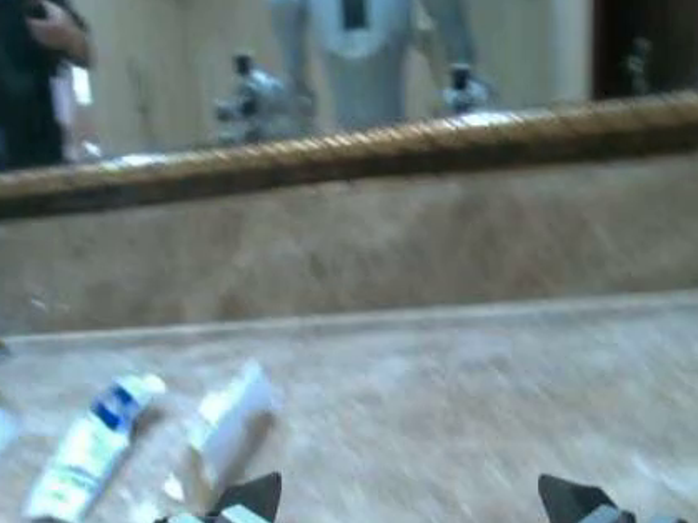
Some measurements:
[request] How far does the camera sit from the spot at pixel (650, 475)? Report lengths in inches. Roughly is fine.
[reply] 15 inches
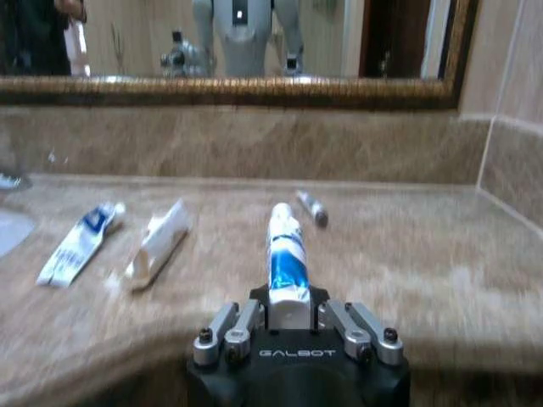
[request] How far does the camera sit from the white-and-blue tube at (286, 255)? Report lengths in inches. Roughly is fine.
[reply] 9 inches
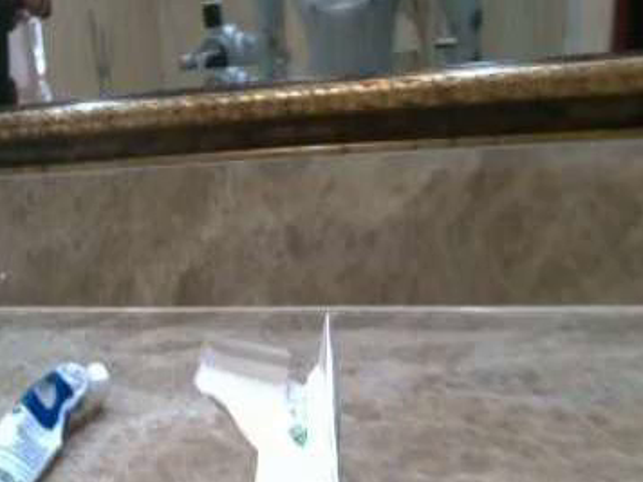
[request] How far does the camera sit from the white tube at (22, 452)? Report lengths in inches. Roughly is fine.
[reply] 16 inches
